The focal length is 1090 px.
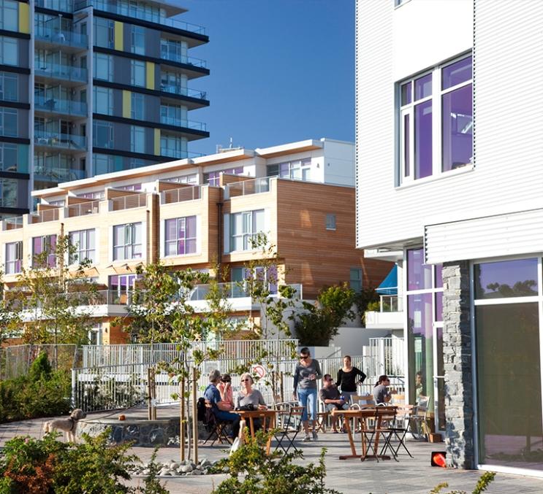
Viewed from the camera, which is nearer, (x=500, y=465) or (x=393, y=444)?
(x=500, y=465)

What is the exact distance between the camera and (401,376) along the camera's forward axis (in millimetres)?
26672

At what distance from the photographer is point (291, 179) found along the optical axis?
57.3 metres

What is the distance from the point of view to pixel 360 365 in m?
31.3

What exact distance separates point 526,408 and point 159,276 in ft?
38.4

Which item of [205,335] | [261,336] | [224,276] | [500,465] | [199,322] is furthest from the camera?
[224,276]

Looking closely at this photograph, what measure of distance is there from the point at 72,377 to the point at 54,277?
26239 millimetres

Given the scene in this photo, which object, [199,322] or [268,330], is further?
[268,330]

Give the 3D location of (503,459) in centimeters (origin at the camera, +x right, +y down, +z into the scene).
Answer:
(317, 290, 1488)

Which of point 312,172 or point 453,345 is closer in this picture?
point 453,345

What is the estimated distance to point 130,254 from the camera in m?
64.7

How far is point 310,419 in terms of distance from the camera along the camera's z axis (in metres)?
22.2

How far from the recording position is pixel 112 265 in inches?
2588

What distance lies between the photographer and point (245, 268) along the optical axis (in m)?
56.8

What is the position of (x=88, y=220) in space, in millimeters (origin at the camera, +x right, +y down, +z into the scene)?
(-11293, -1671, 67497)

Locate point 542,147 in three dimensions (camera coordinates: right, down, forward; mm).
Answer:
(4225, -1549, 17018)

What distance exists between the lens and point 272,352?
32.4 m

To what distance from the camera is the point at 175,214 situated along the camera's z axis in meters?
62.0

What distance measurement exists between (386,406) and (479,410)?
3.06 meters

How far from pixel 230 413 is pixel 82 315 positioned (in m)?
29.7

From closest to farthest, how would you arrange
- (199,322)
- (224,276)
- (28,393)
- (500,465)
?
(500,465) → (199,322) → (28,393) → (224,276)

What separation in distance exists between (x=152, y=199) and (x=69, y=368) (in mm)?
31071

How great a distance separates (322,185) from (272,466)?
49.1 meters
